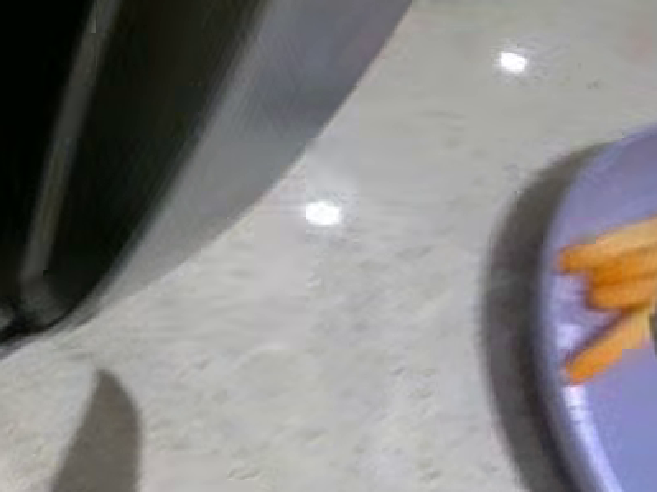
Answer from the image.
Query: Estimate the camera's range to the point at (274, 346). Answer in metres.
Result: About 0.293m.
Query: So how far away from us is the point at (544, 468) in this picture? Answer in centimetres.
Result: About 30.6cm.
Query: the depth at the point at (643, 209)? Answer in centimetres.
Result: About 36.7cm.
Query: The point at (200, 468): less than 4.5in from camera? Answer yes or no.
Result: No.
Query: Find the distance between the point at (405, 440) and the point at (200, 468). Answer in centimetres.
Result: About 6.0cm.
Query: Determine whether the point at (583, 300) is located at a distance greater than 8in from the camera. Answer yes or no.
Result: Yes.
